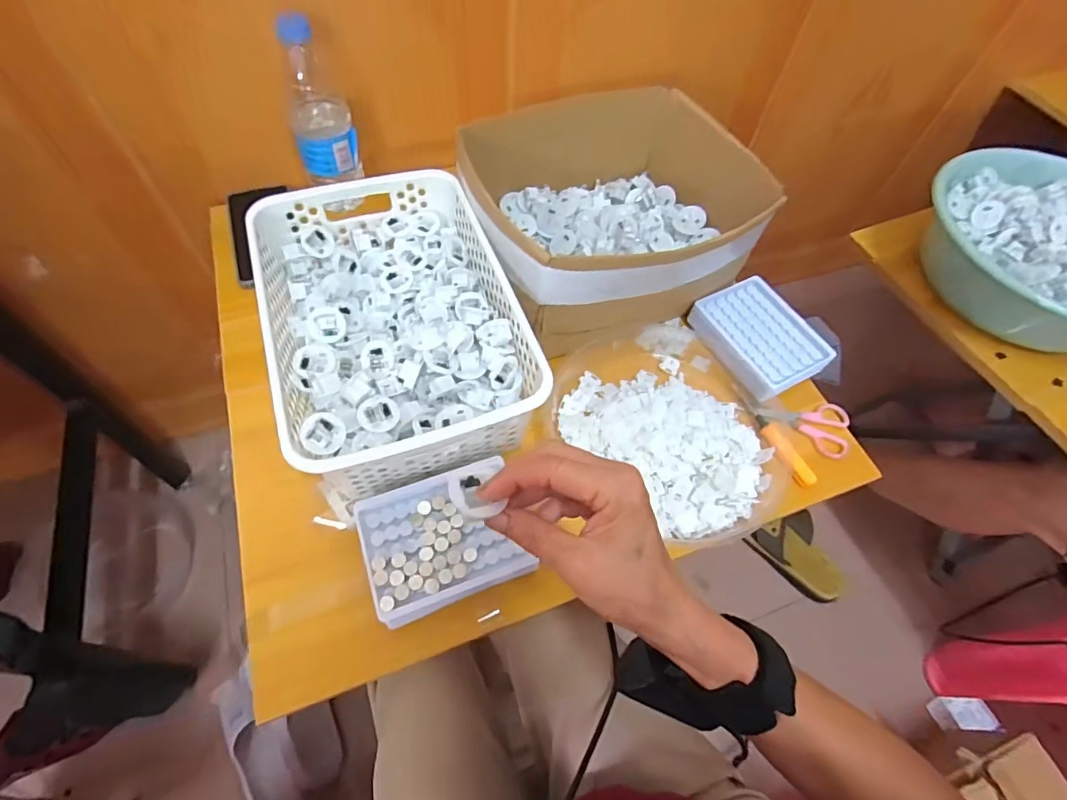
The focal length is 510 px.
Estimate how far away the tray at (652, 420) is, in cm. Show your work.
Opposite edges: (585, 348), (763, 524)
Real span ≈ 25.5 cm
Span in pixels = √((763 - 585)² + (524 - 348)²) = 250 px
Depth = focal length × real span / span in pixels = 510 × 25.5 / 250 = 52.0 cm
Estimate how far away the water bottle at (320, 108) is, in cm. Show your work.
Opposite edges: (294, 12), (336, 182)
Real span ≈ 20.4 cm
Span in pixels = √((336 - 294)² + (182 - 12)²) = 175 px
Depth = focal length × real span / span in pixels = 510 × 20.4 / 175 = 59.5 cm
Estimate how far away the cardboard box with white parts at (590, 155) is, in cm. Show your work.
Opposite edges: (499, 261), (768, 169)
Real span ≈ 31.8 cm
Span in pixels = √((768 - 499)² + (261 - 169)²) = 284 px
Depth = focal length × real span / span in pixels = 510 × 31.8 / 284 = 57.1 cm
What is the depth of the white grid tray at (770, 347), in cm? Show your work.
Opposite edges: (719, 290), (801, 383)
Real span ≈ 13.8 cm
Span in pixels = √((801 - 719)² + (383 - 290)²) = 124 px
Depth = focal length × real span / span in pixels = 510 × 13.8 / 124 = 56.8 cm
